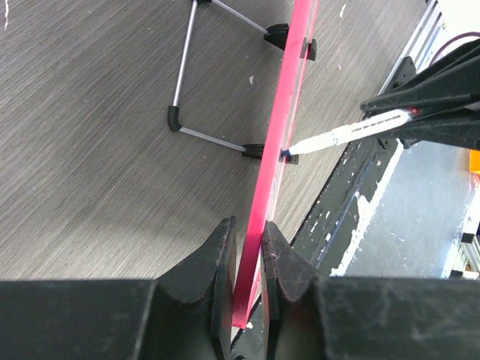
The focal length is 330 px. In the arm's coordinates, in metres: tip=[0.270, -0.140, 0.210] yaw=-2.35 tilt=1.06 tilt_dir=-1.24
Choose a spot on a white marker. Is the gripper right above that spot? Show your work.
White marker: pixel (393, 118)
Going straight down, the gripper lands at: (114, 209)
Offset right in the picture ~ 0.097 m
Offset up in the picture ~ 0.059 m
Picture right, in the arm's axes = (cos(yaw), sin(yaw)) = (cos(-2.35), sin(-2.35)) = (-0.703, -0.711)
Picture up, in the arm's axes = (-sin(yaw), cos(yaw)) = (0.711, -0.703)
Move = offset right * picture right + offset up * picture up = 0.097 * (-0.703, -0.711) + 0.059 * (0.711, -0.703) = (-0.026, -0.110) m
New position = tip + move = (0.270, -0.140) + (-0.026, -0.110) = (0.244, -0.250) m
Distance to move = sqrt((-0.026)**2 + (-0.110)**2) = 0.113 m
Lined up (within 0.02 m)? 0.113 >= 0.02, so no
